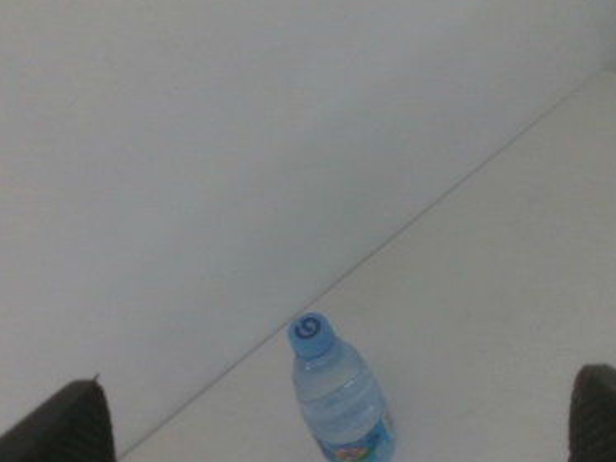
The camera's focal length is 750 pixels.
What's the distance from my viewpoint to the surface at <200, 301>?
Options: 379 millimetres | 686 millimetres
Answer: 686 millimetres
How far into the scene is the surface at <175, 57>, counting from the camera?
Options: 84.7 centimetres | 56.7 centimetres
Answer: 56.7 centimetres
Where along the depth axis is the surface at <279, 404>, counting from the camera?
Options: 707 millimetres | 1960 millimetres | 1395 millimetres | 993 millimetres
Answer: 707 millimetres
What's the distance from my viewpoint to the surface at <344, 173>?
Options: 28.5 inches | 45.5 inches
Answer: 28.5 inches
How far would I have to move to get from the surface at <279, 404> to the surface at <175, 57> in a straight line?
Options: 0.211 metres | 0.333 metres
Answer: 0.333 metres
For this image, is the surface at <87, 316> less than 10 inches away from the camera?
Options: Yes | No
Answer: No
